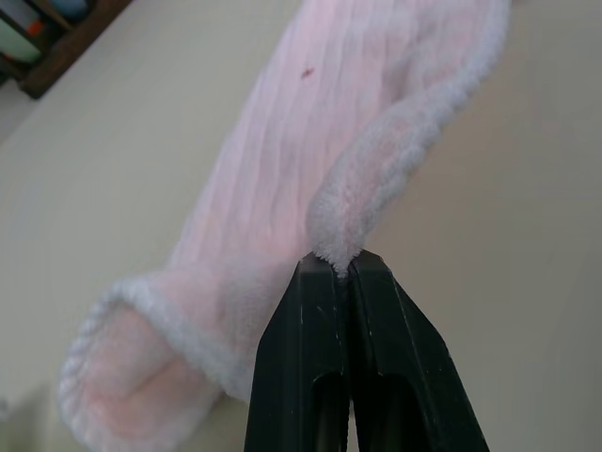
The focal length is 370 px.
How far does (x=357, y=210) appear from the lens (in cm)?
8.6

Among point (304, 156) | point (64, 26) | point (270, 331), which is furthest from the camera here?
point (64, 26)

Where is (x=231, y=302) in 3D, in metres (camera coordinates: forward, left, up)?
(0.107, 0.020, -0.022)

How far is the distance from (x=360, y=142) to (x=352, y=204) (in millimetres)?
19

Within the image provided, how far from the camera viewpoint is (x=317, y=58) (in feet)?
0.675

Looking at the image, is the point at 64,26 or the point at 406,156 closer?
the point at 406,156

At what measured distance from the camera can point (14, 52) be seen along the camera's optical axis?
0.398 metres

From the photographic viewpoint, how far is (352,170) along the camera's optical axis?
0.294ft

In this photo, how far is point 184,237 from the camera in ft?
0.588

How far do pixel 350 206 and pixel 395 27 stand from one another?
0.472ft

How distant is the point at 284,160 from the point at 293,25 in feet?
0.348

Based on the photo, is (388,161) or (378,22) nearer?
(388,161)

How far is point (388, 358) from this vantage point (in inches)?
2.38

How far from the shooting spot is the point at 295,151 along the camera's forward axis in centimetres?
17.7

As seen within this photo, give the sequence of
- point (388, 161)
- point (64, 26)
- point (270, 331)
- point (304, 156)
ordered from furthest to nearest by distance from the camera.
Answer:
point (64, 26) → point (304, 156) → point (388, 161) → point (270, 331)

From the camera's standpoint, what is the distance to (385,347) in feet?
0.202

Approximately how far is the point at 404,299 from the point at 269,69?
7.52 inches

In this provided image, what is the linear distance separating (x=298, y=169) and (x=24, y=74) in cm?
43.3

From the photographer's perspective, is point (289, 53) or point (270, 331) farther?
point (289, 53)

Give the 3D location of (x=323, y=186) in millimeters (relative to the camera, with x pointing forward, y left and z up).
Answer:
(90, -5, 10)

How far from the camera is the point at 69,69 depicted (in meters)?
0.423

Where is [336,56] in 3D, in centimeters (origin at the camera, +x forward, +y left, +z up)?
(20.0, -1.9, 9.3)
